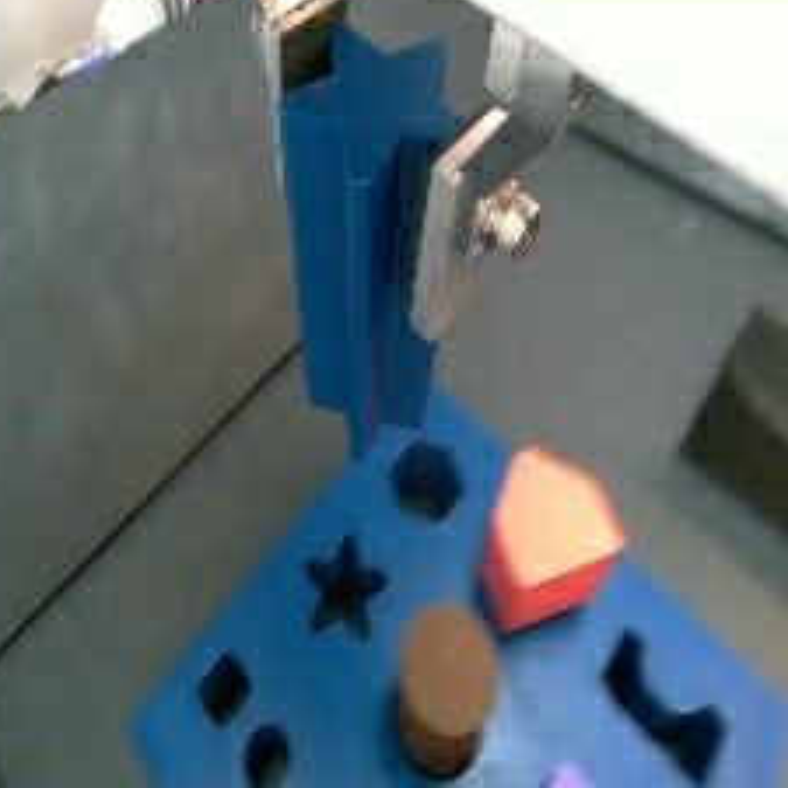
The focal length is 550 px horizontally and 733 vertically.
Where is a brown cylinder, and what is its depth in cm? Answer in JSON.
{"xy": [450, 660], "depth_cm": 22.7}
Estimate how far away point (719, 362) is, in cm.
42.3
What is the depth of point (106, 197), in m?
0.372
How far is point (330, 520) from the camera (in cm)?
31.8
